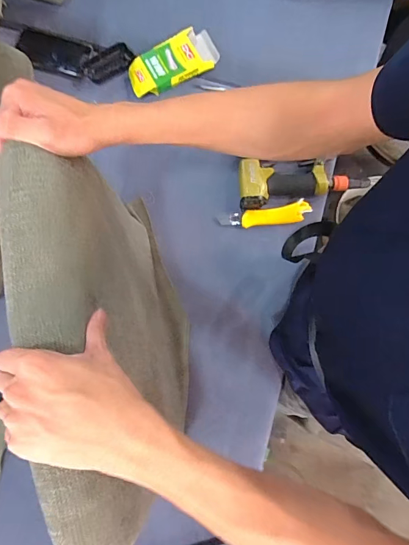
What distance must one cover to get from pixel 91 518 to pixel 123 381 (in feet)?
0.37

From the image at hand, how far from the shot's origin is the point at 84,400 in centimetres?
27.7

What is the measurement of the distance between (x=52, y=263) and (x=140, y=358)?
207 millimetres

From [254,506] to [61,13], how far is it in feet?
3.29

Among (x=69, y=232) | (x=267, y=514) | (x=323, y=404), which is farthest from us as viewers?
(x=323, y=404)

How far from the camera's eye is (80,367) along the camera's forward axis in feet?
0.98

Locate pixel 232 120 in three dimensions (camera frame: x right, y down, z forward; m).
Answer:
(0.028, -0.156, 0.385)

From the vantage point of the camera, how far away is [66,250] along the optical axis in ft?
1.14

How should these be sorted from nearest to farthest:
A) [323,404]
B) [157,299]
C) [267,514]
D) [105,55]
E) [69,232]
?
[267,514] < [69,232] < [323,404] < [157,299] < [105,55]

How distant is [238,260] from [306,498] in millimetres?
489

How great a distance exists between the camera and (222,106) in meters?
0.38

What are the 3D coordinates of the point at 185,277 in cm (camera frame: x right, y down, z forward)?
(-3.7, 0.9, 74.2)

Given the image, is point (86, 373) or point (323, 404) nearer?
point (86, 373)

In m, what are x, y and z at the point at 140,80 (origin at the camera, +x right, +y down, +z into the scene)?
(-0.132, -0.399, 0.780)

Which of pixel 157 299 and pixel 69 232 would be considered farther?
pixel 157 299

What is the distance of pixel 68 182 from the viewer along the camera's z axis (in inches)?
15.03

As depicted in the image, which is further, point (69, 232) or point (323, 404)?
point (323, 404)

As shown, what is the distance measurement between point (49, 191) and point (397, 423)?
1.171 feet

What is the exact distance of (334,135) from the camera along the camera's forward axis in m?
0.37

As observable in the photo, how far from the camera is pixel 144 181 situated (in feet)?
2.44

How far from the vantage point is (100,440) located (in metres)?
0.27

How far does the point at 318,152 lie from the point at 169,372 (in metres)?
0.42

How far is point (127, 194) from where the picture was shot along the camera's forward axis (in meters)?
0.75
